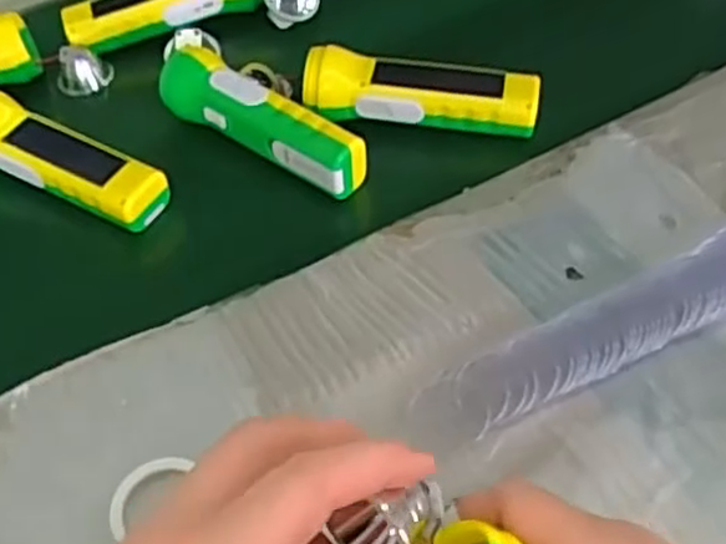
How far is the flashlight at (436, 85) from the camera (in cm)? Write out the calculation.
Endpoints: (302, 78), (538, 112)
Physical size ≈ 16.6 cm
Size in the image = sqrt((538 - 302)^2 + (112 - 78)^2) = 238 px
Focal length ≈ 820 px
Distance = focal length * physical size / size in the image = 820 * 16.6 / 238 = 57.2 cm
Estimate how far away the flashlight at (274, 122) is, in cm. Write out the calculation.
Endpoints: (163, 64), (364, 181)
Physical size ≈ 16.1 cm
Size in the image = sqrt((364 - 163)^2 + (181 - 64)^2) = 233 px
Distance = focal length * physical size / size in the image = 820 * 16.1 / 233 = 56.7 cm
